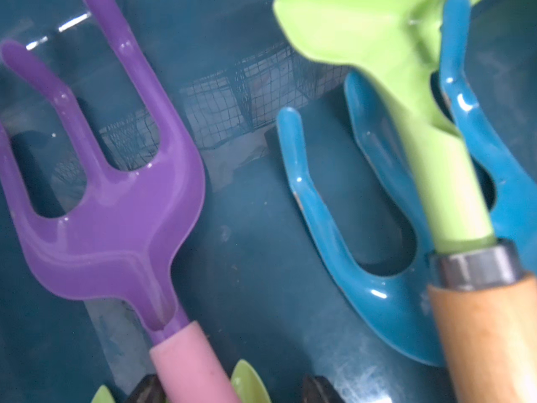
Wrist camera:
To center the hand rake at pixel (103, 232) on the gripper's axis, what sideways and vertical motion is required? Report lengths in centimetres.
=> left: 4.4 centimetres / up: 4.2 centimetres
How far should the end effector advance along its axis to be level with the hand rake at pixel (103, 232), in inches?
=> about 1.0 inches
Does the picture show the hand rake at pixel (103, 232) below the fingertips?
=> no
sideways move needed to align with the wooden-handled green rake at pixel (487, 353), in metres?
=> right: 0.059 metres
